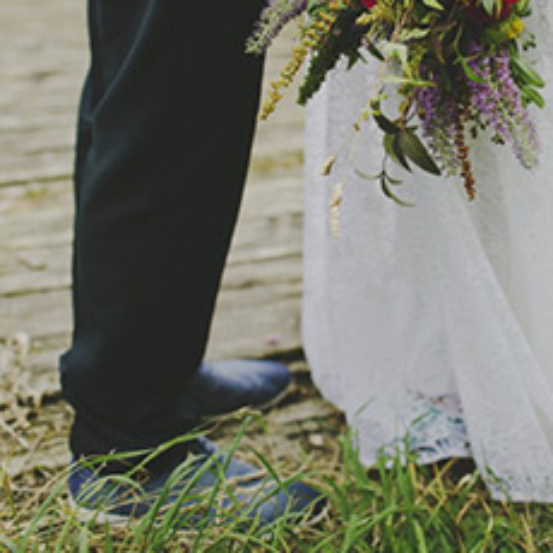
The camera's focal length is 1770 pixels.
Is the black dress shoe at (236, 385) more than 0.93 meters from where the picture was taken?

Yes.

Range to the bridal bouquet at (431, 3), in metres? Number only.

1.63

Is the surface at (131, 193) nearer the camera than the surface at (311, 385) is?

Yes.

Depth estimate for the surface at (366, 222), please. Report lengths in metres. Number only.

2.13

